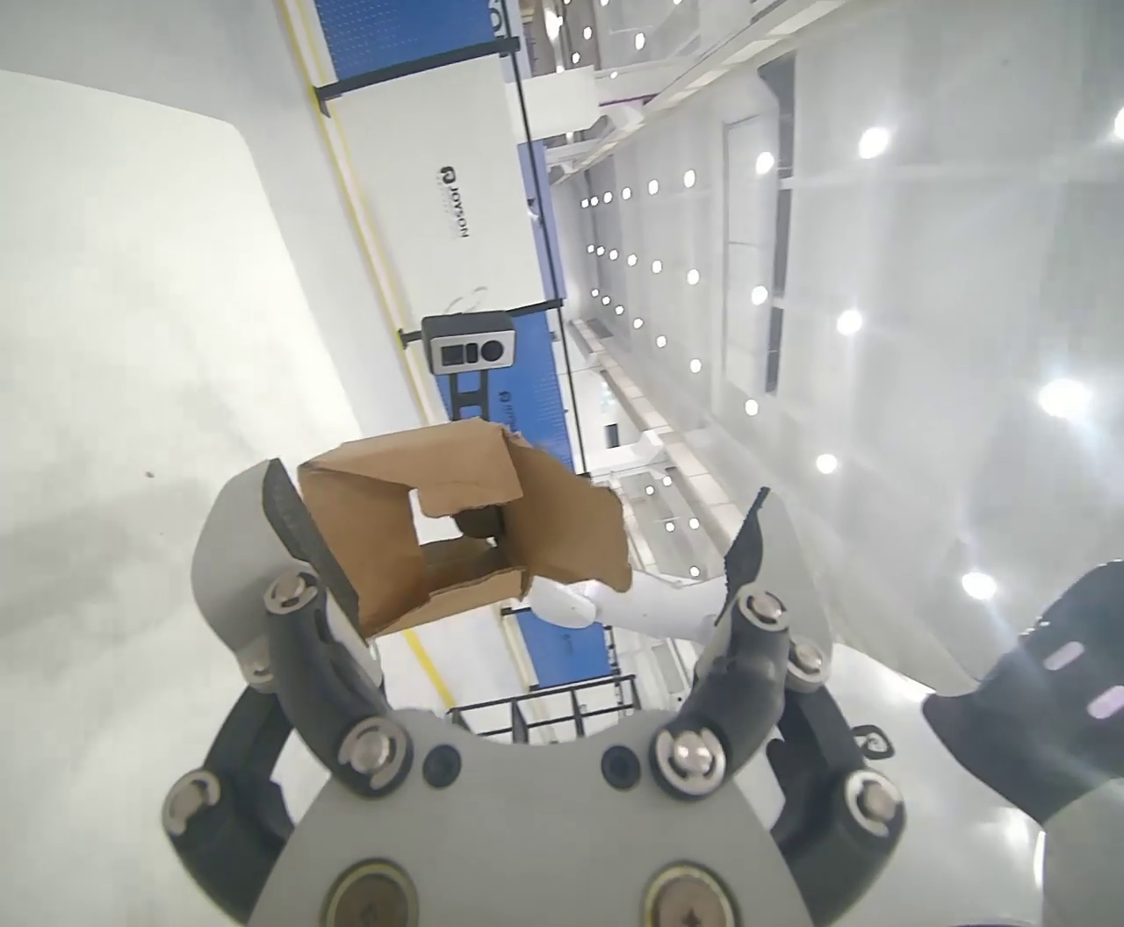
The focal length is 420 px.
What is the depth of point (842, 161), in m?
3.710
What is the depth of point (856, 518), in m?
4.523
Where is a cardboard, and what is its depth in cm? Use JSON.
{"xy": [559, 526], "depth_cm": 15.8}
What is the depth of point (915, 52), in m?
2.846
